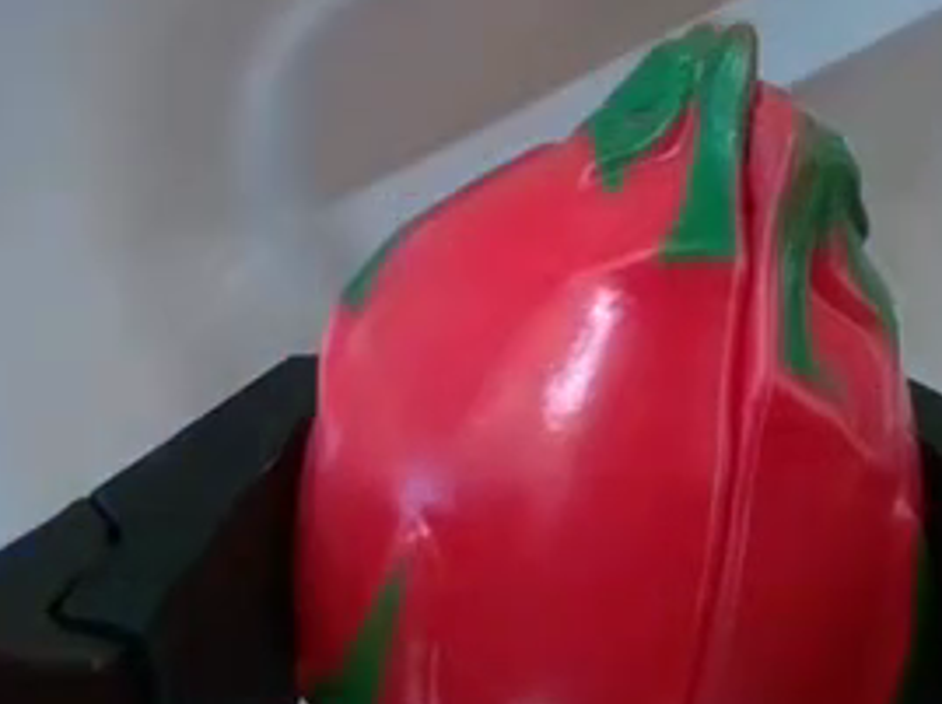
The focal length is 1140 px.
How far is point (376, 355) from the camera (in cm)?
8.1
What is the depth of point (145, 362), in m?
0.137
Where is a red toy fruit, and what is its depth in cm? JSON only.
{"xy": [614, 495], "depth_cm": 7.0}
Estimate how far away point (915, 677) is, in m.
0.082
